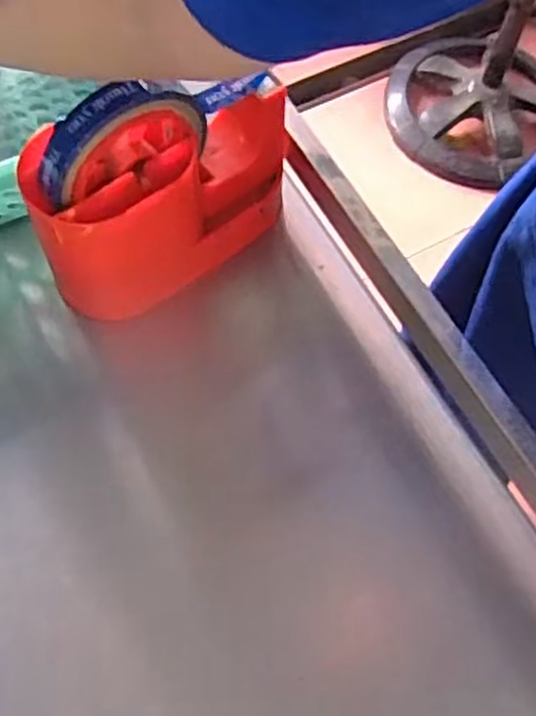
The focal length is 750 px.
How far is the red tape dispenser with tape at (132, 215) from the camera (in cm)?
40.9
